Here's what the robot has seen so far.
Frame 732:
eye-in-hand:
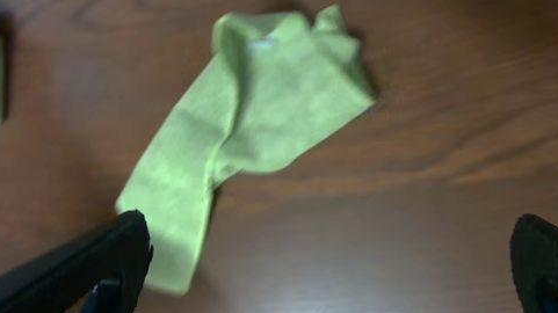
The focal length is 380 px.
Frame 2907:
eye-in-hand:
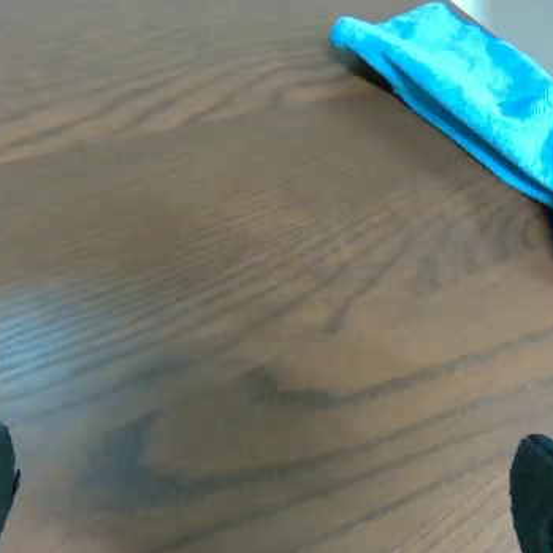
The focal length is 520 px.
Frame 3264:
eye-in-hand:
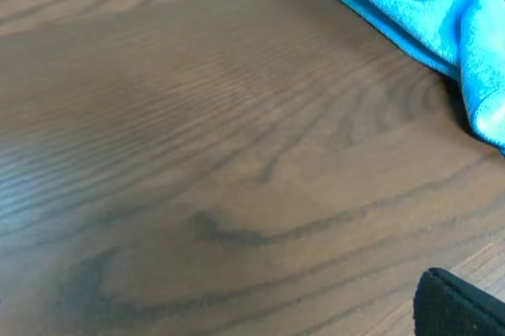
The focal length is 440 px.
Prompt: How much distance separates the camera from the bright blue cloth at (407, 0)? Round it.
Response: The depth is 36cm.

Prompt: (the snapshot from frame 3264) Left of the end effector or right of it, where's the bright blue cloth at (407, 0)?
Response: Hmm, right.

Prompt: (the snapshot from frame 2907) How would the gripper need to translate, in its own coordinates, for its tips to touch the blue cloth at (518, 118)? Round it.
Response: 19cm right, 3cm up and 32cm forward in the gripper frame.

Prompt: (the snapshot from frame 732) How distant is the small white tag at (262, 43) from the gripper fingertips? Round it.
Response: 26cm away.

